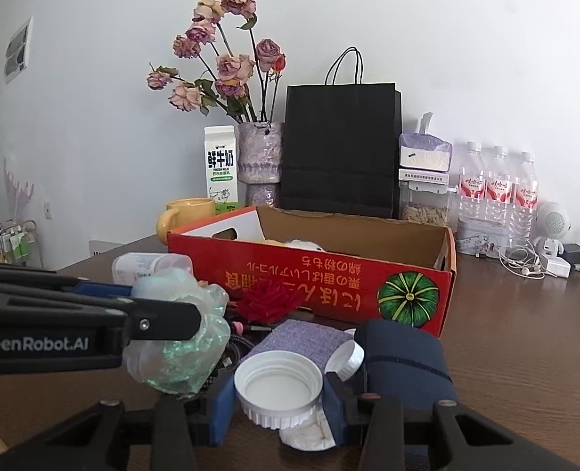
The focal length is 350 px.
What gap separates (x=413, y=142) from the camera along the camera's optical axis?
633 millimetres

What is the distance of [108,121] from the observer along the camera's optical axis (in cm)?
116.4

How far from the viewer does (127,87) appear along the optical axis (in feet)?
3.584

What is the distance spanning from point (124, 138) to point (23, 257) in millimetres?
921

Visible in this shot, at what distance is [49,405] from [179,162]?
939mm

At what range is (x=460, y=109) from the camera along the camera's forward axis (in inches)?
27.28

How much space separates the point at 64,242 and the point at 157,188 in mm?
754

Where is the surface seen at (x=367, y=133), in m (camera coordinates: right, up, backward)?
(0.159, 0.213, -0.693)

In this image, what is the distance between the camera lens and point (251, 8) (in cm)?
57.5

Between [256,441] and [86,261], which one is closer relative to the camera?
[256,441]

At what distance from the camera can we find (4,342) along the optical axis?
69 mm

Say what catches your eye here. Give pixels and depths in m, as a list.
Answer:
- purple woven cloth (299, 339): 0.260 m
- rolled dark blue pouch (405, 358): 0.208 m
- smaller white cap (347, 358): 0.211 m
- white plastic lid (278, 389): 0.128 m

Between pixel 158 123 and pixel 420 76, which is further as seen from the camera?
pixel 158 123

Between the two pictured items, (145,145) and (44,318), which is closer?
(44,318)

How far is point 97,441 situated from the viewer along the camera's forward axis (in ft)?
0.191

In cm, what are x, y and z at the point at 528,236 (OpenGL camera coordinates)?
(52.3, 2.2, -64.3)

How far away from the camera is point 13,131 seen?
1.552 m

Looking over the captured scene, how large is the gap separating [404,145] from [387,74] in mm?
233
